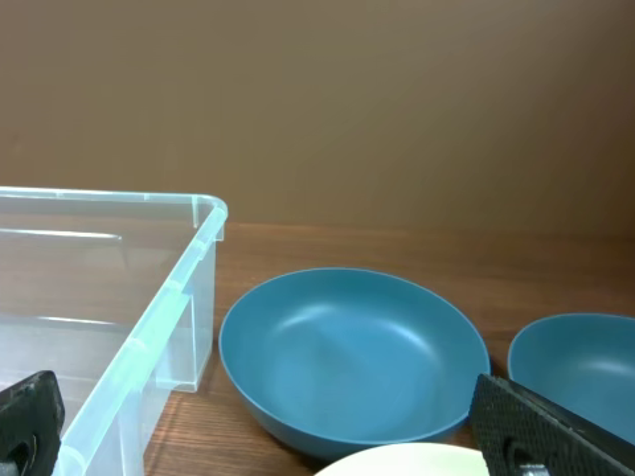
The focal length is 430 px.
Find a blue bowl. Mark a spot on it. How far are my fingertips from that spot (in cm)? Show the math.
Where the fingertips would meet: at (277, 393), depth ≈ 9.5 cm
Blue bowl: at (353, 356), depth ≈ 37.7 cm
Forward = object depth − fingertip depth = 37.7 − 9.5 = 28.2 cm
Right of the fingertips ≈ 6.7 cm
Down from the fingertips ≈ 7.1 cm
Straight-line distance = √(forward² + right² + down²) = √(28.2² + 6.7² + 7.1²) = 29.8 cm
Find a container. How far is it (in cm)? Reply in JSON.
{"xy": [24, 282], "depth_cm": 40.4}
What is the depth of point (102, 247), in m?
0.379
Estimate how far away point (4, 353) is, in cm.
37.7
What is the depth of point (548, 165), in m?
0.569
